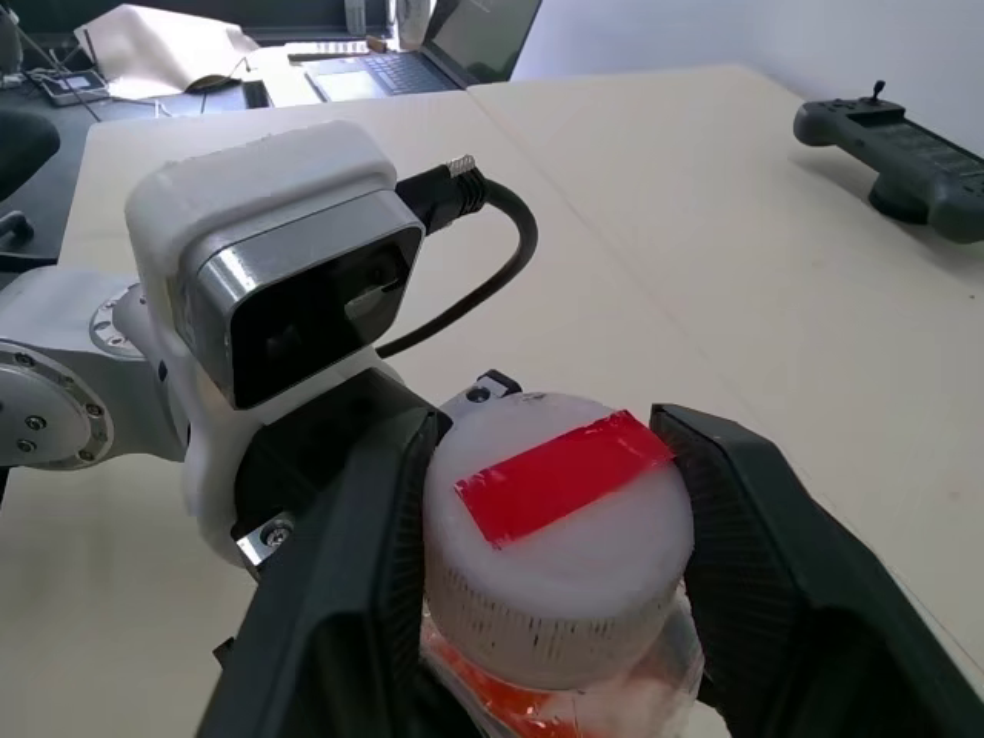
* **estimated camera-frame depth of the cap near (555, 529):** 7.9 cm
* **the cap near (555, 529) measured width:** 3.6 cm
